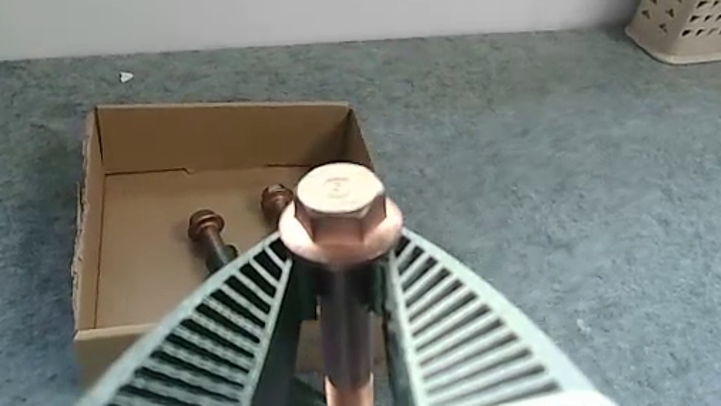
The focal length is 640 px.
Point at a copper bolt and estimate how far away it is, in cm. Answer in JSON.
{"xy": [278, 195], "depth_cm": 38.3}
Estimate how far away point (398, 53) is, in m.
0.57
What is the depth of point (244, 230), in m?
0.38
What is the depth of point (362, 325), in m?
0.13
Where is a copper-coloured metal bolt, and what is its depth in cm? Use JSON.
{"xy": [341, 222], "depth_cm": 11.5}
